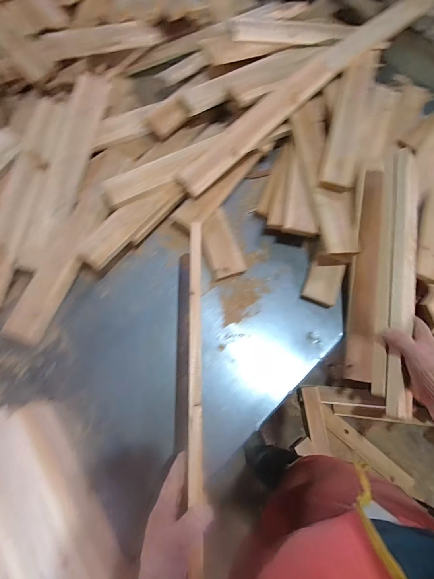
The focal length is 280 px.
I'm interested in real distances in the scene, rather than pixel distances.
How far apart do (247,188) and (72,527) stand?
0.79m

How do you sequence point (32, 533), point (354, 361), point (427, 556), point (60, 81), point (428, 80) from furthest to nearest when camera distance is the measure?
point (428, 80)
point (60, 81)
point (354, 361)
point (32, 533)
point (427, 556)

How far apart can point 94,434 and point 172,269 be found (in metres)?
0.37

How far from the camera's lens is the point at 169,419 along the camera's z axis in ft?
1.80

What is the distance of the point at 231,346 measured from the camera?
602 mm

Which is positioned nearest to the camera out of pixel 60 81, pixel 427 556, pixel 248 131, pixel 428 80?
pixel 427 556

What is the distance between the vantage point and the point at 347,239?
61.5cm

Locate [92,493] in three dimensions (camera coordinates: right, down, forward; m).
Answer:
(-0.216, 0.353, 0.489)

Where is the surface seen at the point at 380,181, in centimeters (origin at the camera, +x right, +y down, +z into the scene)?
(34.0, -22.4, 58.4)

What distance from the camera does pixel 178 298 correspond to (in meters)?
0.63

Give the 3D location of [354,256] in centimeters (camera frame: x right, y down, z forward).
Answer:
(30.4, -7.3, 62.2)

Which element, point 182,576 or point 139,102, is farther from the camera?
point 139,102

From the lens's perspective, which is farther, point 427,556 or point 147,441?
point 147,441

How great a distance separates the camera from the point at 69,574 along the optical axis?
412 mm

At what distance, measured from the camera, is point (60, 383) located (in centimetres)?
57.5

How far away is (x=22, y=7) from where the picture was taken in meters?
0.74

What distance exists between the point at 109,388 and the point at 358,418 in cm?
117.0

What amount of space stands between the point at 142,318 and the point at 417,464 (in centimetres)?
140.6

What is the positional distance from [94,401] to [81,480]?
0.431ft

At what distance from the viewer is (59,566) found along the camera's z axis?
415 mm

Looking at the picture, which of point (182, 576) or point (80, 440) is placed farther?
point (80, 440)

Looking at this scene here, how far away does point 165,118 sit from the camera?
2.383 ft

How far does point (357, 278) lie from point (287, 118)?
1.498ft
